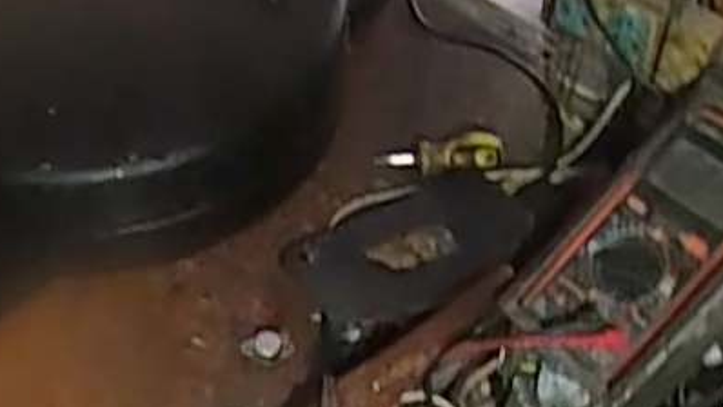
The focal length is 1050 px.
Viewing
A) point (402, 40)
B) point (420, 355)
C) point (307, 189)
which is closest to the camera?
point (420, 355)

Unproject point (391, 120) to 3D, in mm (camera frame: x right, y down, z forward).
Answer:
(24, -67, 844)

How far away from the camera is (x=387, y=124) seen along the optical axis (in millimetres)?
846

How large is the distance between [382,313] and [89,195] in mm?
185

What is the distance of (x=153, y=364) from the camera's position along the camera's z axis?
0.660 meters

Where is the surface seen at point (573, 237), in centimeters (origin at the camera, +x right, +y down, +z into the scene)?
(13.0, 2.1, 63.8)

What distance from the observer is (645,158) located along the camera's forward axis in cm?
64.2

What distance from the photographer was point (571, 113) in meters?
0.785

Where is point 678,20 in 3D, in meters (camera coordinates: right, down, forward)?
(0.197, -0.114, 0.636)

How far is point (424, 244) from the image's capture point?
0.680 m

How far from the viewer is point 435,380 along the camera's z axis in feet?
2.042

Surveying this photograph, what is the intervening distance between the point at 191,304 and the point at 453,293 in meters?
0.166

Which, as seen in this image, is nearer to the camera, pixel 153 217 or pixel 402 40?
pixel 153 217

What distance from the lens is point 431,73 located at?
2.648 feet

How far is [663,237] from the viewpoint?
615 millimetres

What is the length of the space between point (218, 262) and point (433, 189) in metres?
0.154

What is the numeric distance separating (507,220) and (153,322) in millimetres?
237

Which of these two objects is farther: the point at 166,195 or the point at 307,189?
the point at 307,189

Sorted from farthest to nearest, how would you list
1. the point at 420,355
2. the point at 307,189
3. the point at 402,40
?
the point at 402,40 → the point at 307,189 → the point at 420,355

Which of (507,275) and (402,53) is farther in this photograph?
(402,53)

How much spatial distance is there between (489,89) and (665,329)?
0.278 metres

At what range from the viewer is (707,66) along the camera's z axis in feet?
2.091

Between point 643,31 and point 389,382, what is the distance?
0.902 ft
